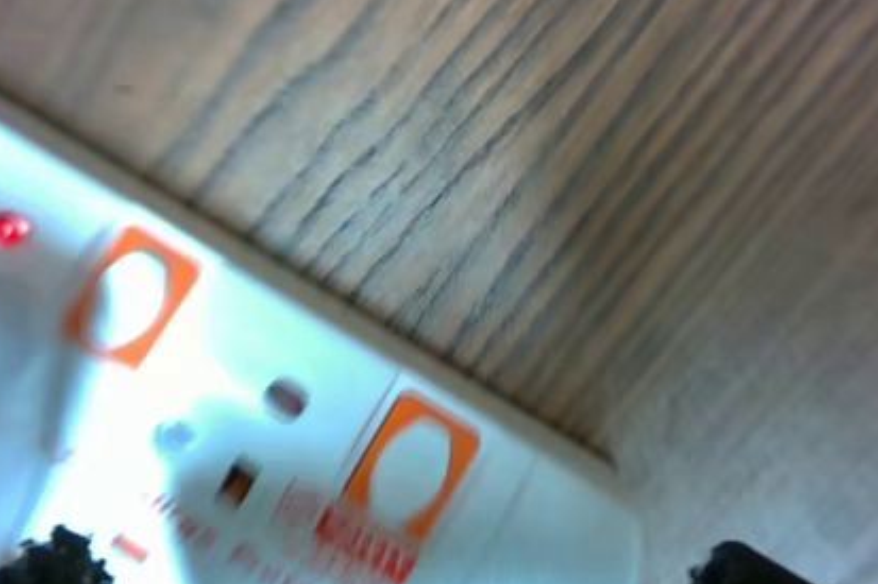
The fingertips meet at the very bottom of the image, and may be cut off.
Query: What is the depth gap between the gripper fingertips and the small red light located at <5, 224>, along the approach direction only (cm)? No need to be exact. Leave out the unit.
Result: 4
Query: Alignment to the small red light located at <5, 224>, two components please: lateral and vertical. Give it in cm. No need to be exact.
Result: 7 to the left; 4 up
